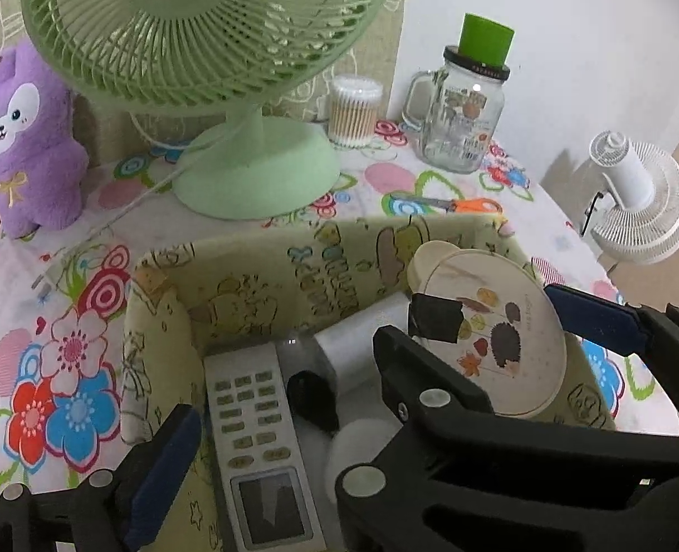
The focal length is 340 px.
Query: What's the z-distance of pixel (115, 378) from the camera (millimetres)?
Result: Maybe 190 millimetres.
Query: What's the z-distance of pixel (472, 298) from the camera (millimetres)?
Result: Maybe 127 millimetres.
Query: What's the z-distance of pixel (238, 392) from the camera (millimetres)?
Result: Maybe 172 millimetres.
Query: What's the z-distance of pixel (165, 504) from the camera (millimetres)?
Result: Maybe 68 millimetres.
